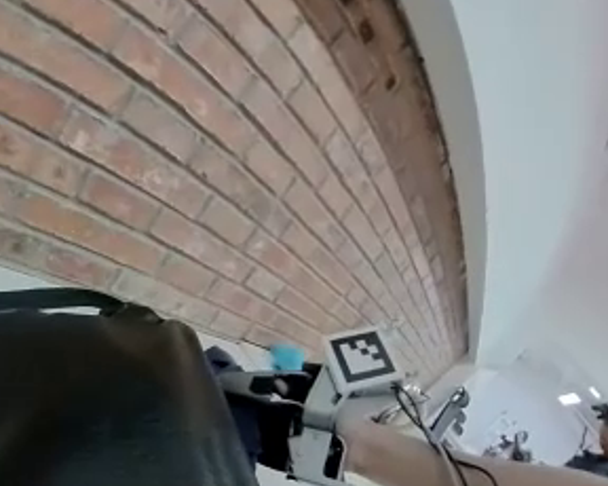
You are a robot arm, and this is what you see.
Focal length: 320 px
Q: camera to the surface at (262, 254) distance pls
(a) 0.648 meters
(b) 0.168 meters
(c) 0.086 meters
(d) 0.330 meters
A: a
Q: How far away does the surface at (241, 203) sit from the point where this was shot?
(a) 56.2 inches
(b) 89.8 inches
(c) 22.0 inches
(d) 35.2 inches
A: c
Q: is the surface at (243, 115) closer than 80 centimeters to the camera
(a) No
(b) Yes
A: b
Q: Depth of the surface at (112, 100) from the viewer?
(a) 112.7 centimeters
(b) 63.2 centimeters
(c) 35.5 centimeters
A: c
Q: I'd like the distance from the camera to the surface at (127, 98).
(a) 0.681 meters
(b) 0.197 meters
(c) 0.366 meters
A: c
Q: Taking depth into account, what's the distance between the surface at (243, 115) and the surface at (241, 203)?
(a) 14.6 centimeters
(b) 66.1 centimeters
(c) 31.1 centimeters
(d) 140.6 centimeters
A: a
